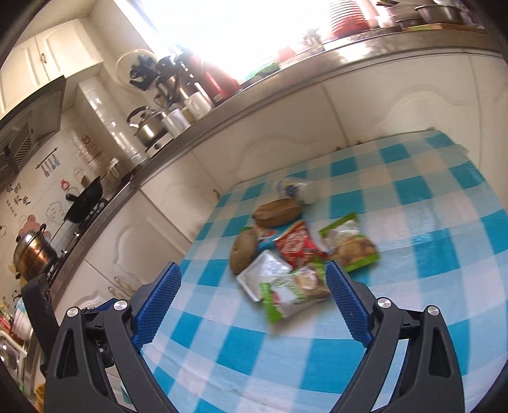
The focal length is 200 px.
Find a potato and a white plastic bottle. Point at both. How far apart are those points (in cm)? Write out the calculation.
Potato: pixel (242, 254), depth ≈ 28.6 cm
White plastic bottle: pixel (304, 191), depth ≈ 30.7 cm
Gap in the image plane ≈ 13.7 cm
Depth gap = 30.7 - 28.6 = 2.1 cm
Distance = √(gap in the image plane² + depth gap²) = √(13.7² + 2.1²) = 13.9 cm
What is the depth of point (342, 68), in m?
0.27
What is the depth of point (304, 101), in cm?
35.9
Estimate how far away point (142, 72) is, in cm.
76.1
